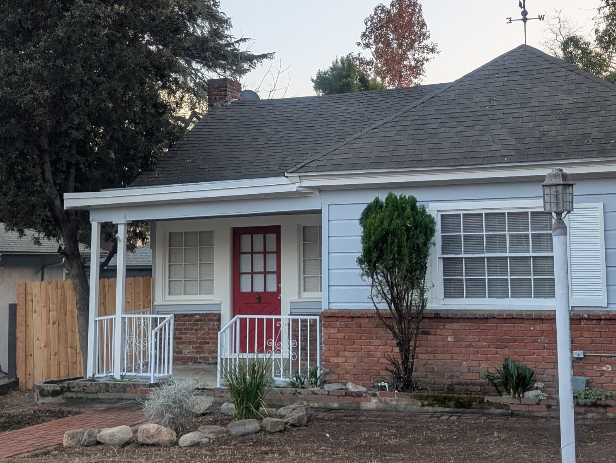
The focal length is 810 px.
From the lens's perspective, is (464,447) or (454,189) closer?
(464,447)

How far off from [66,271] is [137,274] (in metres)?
7.42

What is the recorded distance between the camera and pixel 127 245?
63.3 feet

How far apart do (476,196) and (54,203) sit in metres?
7.18

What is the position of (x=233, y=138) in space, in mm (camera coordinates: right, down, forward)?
(-1328, -1680, 14494)

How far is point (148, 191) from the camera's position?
11.5 meters

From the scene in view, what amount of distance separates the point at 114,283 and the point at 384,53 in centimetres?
1932

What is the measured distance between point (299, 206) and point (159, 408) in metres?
3.66

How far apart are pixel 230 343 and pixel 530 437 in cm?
482

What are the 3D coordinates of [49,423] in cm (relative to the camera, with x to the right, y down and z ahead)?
(-306, 227, 1002)

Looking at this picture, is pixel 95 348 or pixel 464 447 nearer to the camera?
pixel 464 447

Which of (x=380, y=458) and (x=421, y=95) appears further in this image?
(x=421, y=95)

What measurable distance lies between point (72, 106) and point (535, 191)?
7078 millimetres

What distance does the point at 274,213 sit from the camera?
11541mm

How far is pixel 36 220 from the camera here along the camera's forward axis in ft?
46.2

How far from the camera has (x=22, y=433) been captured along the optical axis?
9.46m

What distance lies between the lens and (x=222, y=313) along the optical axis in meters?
13.1

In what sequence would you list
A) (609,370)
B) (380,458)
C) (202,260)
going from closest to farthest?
1. (380,458)
2. (609,370)
3. (202,260)

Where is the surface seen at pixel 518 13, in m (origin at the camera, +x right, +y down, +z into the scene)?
(3.23, -3.34, 12.12)

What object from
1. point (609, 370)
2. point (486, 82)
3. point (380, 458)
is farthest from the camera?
point (486, 82)

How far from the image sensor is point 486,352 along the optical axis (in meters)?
9.69

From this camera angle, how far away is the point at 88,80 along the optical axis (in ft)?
40.1

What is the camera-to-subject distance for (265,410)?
887 centimetres
